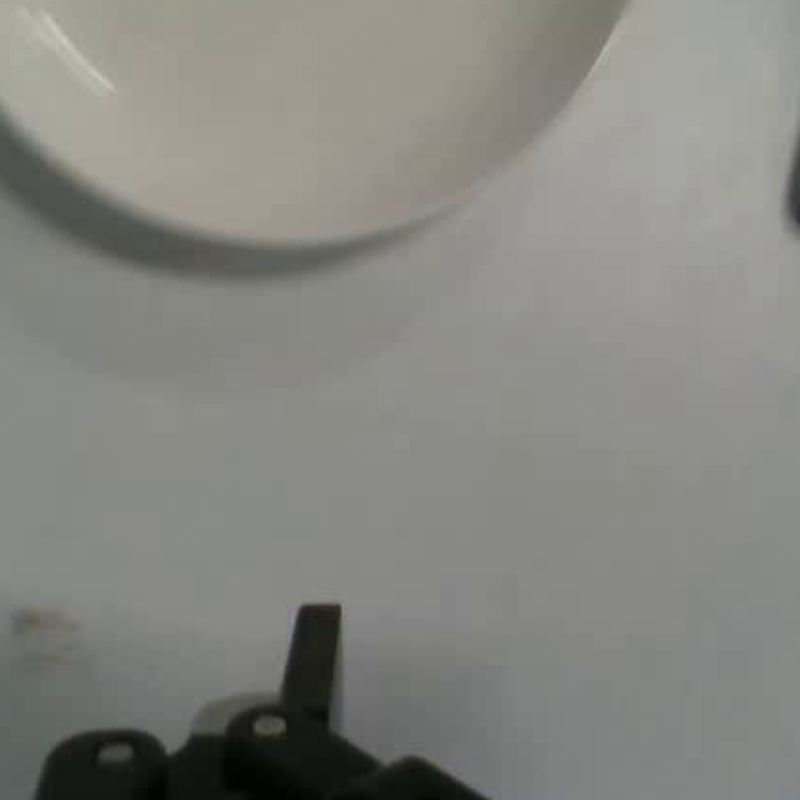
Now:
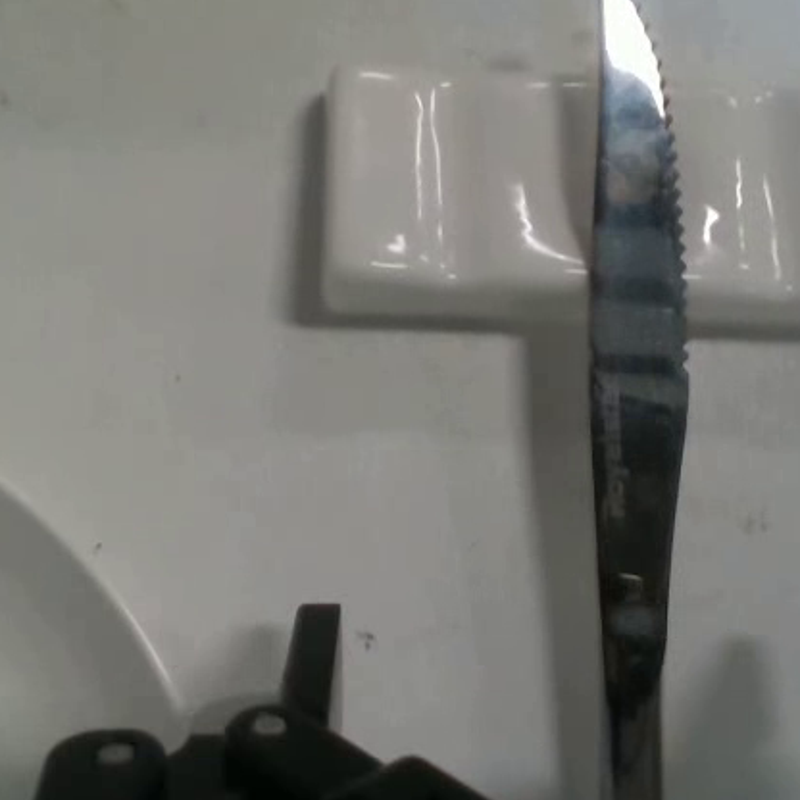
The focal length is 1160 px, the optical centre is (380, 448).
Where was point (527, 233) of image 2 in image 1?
out of view
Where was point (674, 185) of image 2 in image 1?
out of view
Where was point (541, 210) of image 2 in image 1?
out of view
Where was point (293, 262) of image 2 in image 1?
out of view
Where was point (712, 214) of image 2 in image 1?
out of view
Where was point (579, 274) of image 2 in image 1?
out of view
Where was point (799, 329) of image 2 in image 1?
out of view
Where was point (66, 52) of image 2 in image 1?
out of view
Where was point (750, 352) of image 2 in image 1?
out of view
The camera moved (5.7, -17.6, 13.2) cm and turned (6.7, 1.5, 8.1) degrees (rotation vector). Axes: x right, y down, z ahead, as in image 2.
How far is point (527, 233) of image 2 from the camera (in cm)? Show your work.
In image 1: out of view, so can't triangulate
Estimated depth ≈ 20.7 cm
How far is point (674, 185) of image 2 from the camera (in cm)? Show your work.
In image 1: out of view, so can't triangulate
Estimated depth ≈ 20.8 cm
